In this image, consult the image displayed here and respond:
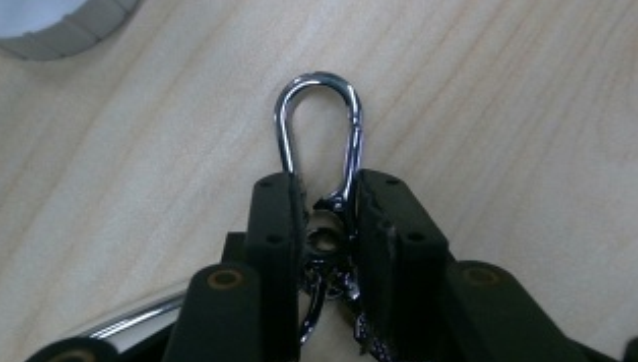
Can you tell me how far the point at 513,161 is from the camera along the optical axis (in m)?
0.112

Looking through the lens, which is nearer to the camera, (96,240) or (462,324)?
(462,324)

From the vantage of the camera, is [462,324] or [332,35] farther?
[332,35]

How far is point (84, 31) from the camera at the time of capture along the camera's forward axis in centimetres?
10.3

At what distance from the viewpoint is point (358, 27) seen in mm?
110

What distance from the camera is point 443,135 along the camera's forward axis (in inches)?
4.38

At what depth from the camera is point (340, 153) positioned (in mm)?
105

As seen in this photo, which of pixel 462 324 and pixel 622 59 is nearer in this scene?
pixel 462 324

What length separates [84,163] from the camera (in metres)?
0.111

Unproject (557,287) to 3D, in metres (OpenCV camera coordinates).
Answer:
(0.059, 0.026, 0.113)

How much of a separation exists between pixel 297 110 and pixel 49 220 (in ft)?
0.236

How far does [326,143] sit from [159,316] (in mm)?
53

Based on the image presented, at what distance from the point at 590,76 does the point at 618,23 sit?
0.56 inches

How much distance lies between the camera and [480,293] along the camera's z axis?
0.065 meters

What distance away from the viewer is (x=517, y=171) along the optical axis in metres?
0.112

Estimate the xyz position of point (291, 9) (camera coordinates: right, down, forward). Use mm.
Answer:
(-7, -43, 110)

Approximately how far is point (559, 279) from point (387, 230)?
0.064m

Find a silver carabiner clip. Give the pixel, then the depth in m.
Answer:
[320,127], 0.105 m
